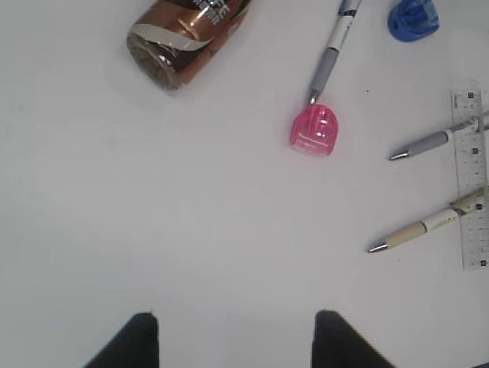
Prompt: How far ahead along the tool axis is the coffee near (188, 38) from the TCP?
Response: 27.4 cm ahead.

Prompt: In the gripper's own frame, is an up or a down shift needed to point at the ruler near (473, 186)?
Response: It's down in the gripper's frame.

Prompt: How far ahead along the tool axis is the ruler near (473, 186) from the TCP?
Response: 32.6 cm ahead.

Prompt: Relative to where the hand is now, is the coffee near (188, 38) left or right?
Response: The coffee near (188, 38)? left.

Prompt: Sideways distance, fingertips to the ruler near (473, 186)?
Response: Approximately 21.9 cm right.

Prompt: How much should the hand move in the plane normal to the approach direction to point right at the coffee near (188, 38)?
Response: Move 3.2 cm left and 6.8 cm up.

